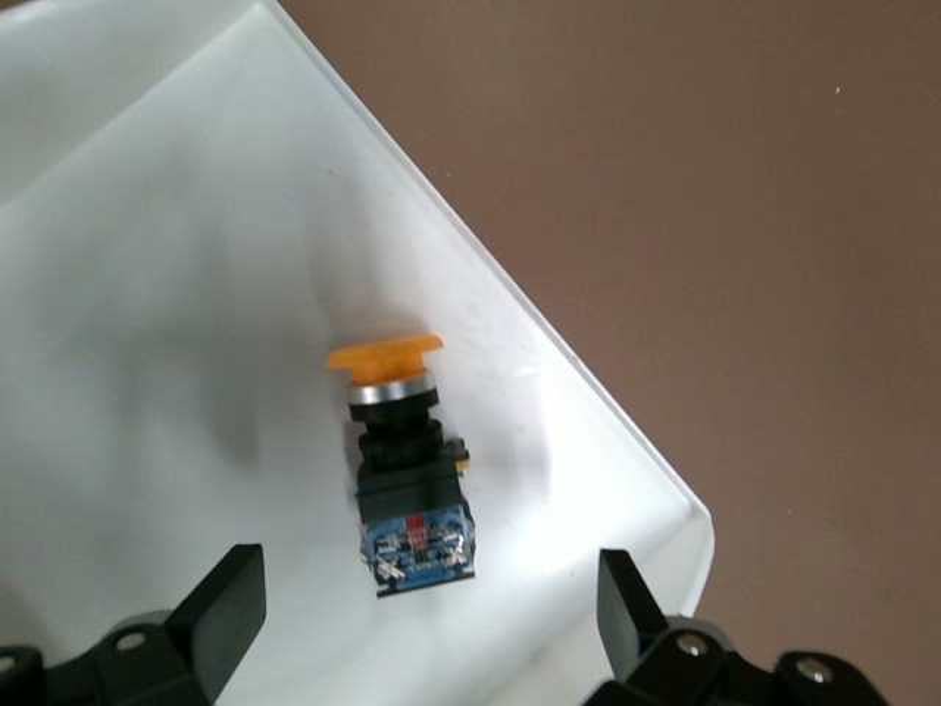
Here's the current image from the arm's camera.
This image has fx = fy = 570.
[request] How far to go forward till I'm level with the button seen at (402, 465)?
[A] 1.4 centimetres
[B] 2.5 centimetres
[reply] B
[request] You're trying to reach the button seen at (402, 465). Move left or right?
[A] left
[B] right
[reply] A
